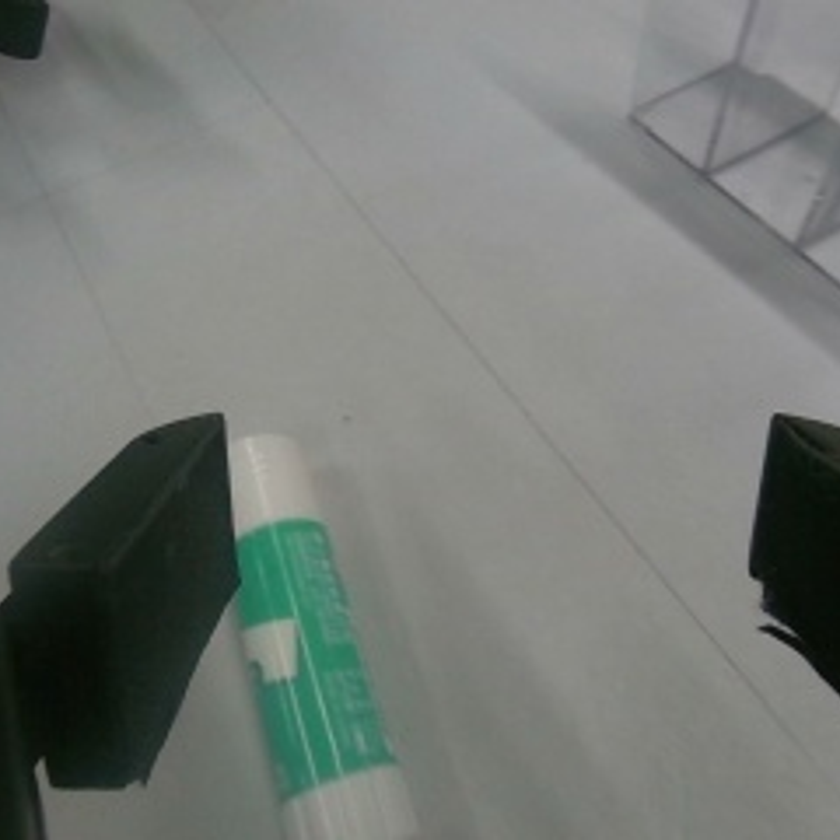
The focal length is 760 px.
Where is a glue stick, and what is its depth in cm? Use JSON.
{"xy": [337, 775], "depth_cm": 14.4}
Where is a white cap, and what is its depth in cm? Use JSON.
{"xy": [274, 498], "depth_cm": 17.6}
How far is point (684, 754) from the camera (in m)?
0.164
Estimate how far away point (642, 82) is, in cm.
26.1
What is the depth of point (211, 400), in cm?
22.4
